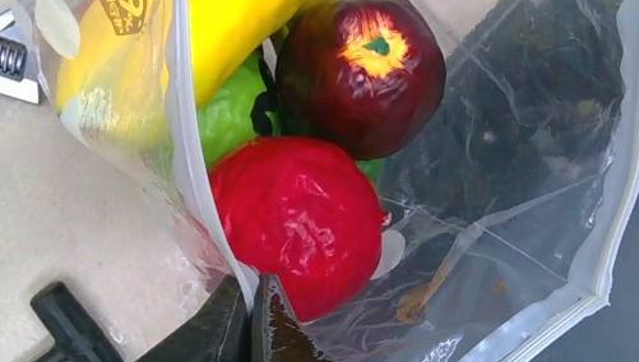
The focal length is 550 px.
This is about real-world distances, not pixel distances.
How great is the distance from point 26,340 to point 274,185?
8.82 inches

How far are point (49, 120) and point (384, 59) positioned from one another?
0.689 ft

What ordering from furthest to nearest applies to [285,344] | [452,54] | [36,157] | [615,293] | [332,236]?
[615,293]
[452,54]
[36,157]
[332,236]
[285,344]

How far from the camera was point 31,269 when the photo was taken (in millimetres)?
313

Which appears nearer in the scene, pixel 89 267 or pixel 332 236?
pixel 332 236

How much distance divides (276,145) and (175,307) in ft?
0.650

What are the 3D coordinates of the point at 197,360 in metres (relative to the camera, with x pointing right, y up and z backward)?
(-0.019, -0.027, -0.083)

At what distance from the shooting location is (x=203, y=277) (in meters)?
0.361

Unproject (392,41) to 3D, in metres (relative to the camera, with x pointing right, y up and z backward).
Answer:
(0.026, 0.052, -0.206)

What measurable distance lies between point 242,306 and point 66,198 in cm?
24.8

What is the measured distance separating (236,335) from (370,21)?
5.63 inches

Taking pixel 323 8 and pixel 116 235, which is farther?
pixel 116 235

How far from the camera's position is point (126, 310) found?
340 millimetres

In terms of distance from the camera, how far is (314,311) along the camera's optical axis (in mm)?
194

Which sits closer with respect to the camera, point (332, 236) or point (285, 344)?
point (285, 344)

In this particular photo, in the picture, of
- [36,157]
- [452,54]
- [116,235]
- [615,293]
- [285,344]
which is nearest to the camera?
[285,344]

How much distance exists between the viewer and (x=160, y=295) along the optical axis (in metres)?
0.349

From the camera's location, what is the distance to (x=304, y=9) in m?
0.222

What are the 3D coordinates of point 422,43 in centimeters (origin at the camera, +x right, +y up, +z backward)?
(3.8, 5.2, -21.1)

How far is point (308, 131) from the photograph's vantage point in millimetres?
230

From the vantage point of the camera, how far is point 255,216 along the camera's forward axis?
185mm

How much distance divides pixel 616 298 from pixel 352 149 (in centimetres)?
42.4

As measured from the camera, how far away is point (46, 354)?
0.312m
